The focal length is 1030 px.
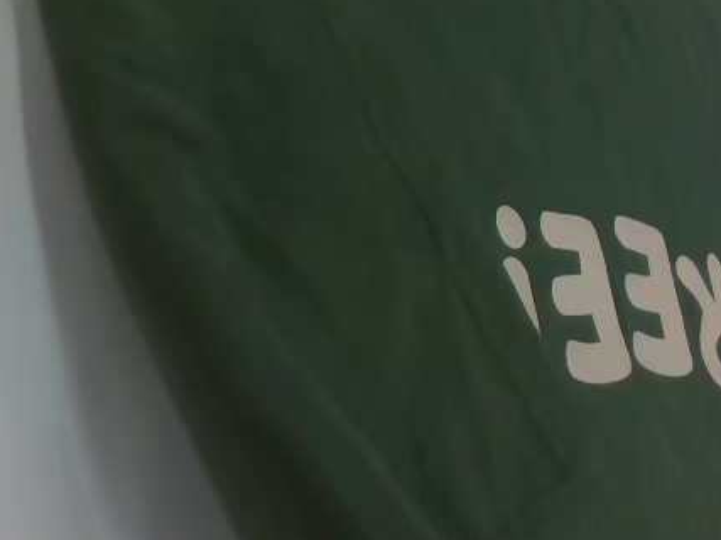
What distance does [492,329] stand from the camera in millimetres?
282

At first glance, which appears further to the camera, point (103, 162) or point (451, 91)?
point (451, 91)

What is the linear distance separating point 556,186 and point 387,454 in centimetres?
12.5

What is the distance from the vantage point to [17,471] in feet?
0.589

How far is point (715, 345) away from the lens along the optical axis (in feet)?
1.216

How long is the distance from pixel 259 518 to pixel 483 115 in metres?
0.153

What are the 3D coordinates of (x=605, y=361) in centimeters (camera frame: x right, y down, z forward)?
(7.3, 2.8, 31.7)

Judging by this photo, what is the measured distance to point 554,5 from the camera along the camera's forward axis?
0.357 m

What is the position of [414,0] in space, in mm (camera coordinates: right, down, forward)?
(15, -78, 302)

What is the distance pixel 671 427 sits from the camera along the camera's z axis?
0.333 meters

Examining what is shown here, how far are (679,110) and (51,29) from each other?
0.266m

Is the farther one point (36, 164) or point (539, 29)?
point (539, 29)

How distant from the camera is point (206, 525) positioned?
0.204 meters

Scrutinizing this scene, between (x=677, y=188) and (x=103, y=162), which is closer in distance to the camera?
(x=103, y=162)

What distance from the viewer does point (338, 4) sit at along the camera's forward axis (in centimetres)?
27.6

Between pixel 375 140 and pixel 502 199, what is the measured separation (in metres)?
0.052

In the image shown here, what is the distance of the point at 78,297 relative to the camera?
0.651 feet

